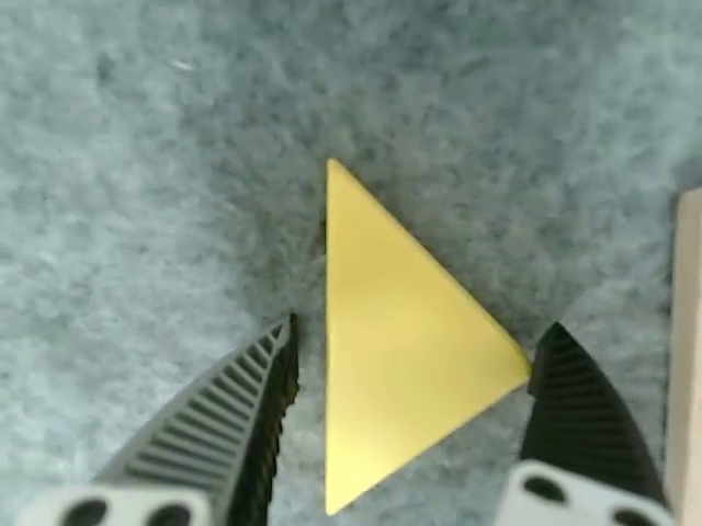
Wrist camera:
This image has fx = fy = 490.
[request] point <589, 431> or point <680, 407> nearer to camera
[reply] Point <589, 431>.
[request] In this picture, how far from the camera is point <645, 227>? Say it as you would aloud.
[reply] Twelve centimetres.
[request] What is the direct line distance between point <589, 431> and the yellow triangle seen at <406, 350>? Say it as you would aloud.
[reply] Four centimetres.
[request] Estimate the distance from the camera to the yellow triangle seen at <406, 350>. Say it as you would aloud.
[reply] Twelve centimetres.
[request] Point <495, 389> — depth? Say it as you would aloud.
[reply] Twelve centimetres.
